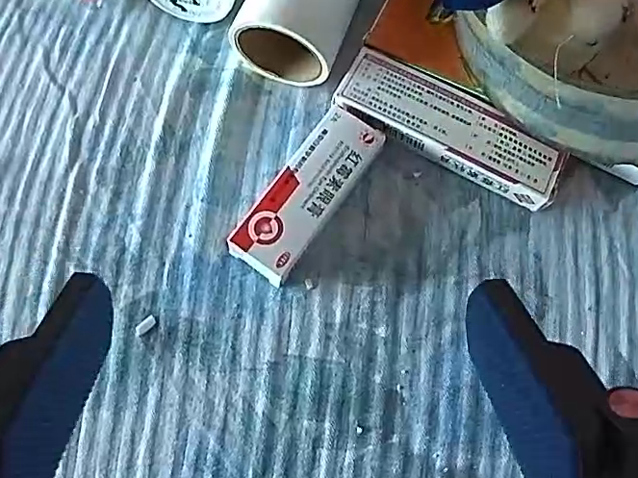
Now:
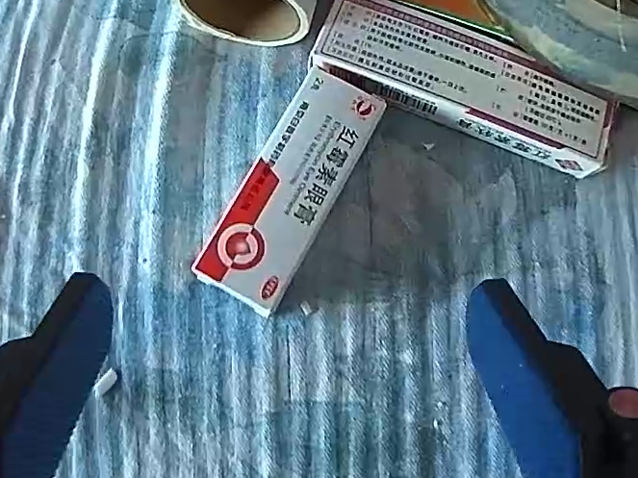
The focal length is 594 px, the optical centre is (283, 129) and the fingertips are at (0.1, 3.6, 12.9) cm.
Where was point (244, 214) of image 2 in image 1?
[271, 205]
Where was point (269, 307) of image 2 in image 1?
[281, 276]
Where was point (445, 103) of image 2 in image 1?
[430, 142]
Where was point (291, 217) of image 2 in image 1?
[305, 210]
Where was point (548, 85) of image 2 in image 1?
[511, 135]
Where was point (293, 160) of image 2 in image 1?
[311, 169]
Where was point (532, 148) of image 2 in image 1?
[495, 182]
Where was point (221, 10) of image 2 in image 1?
[266, 54]
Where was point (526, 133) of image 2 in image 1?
[490, 169]
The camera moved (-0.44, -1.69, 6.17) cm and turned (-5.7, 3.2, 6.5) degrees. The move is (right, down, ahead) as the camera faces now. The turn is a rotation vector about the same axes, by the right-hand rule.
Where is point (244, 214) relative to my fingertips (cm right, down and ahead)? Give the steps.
Match in image 1: (271, 205)
Lens distortion: small
Without the rotation = (271, 205) rotated by (5.7, -3.2, -6.5) degrees = (243, 148)
Shift in y = 148 − 214 = -66 px
Pixels from centre = 148 − 129 = 19 px
Depth = (focal length × move down − pixels from centre × move ahead) ÷ shift = (594 × (-1.69) − 19 × 6.17) ÷ (-66) = (-1003.86 − 117.23) ÷ (-66) = -1121.09 ÷ (-66) = 17.0 cm
Right of the camera = (x − centre x) × depth ÷ focal length = (244 − 283) × 17.0 ÷ 594 = -1.1 cm
Down from the camera = (y − centre y) × depth ÷ focal length = (214 − 129) × 17.0 ÷ 594 = 2.4 cm
From the fingertips = (right, down, depth) − fingertips = (-1.1, 2.4, 17.0) − (0.1, 3.6, 12.9) = (-1.2, -1.2, 4.1) cm
Is that point where the fingertips would close? no
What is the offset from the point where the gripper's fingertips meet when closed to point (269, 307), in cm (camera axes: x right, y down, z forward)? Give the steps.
Match in image 1: (281, 276)
Lens distortion: small
Without the rotation = (281, 276) rotated by (5.7, -3.2, -6.5) degrees = (261, 216)
Shift in y = 216 − 307 = -91 px
Pixels from centre = 216 − 129 = 87 px
Depth = (focal length × move down − pixels from centre × move ahead) ÷ shift = (594 × (-1.69) − 87 × 6.17) ÷ (-91) = (-1003.86 − 536.79) ÷ (-91) = -1540.65 ÷ (-91) = 16.9 cm
Right of the camera = (x − centre x) × depth ÷ focal length = (269 − 283) × 16.9 ÷ 594 = -0.4 cm
Down from the camera = (y − centre y) × depth ÷ focal length = (307 − 129) × 16.9 ÷ 594 = 5.1 cm
From the fingertips = (right, down, depth) − fingertips = (-0.4, 5.1, 16.9) − (0.1, 3.6, 12.9) = (-0.5, 1.5, 4.0) cm
Is that point where the fingertips would close? no
